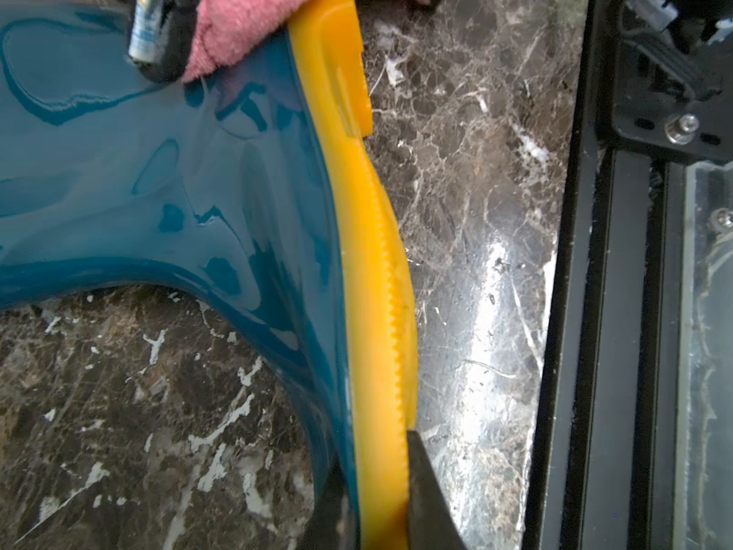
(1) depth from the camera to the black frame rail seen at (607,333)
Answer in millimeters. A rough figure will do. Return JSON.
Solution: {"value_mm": 149}
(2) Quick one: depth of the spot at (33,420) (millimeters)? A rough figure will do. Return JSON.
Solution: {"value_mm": 148}
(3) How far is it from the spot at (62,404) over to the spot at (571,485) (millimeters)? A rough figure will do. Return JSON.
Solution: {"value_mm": 240}
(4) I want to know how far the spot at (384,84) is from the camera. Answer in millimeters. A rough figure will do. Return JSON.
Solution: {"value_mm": 179}
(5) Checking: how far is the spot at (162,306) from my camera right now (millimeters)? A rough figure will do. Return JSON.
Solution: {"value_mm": 156}
